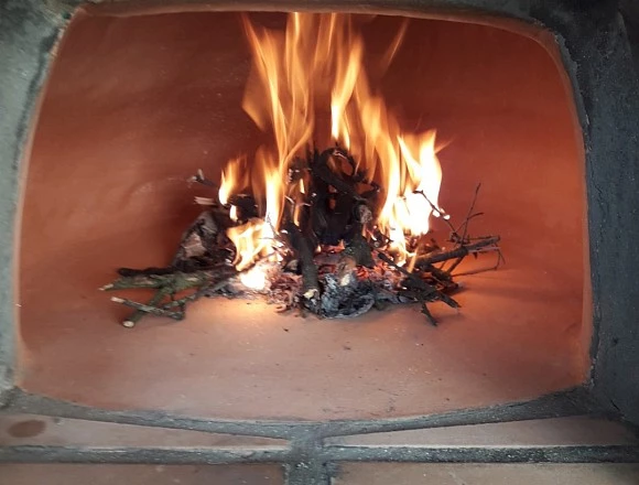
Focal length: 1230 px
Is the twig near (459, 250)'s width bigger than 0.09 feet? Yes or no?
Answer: No.
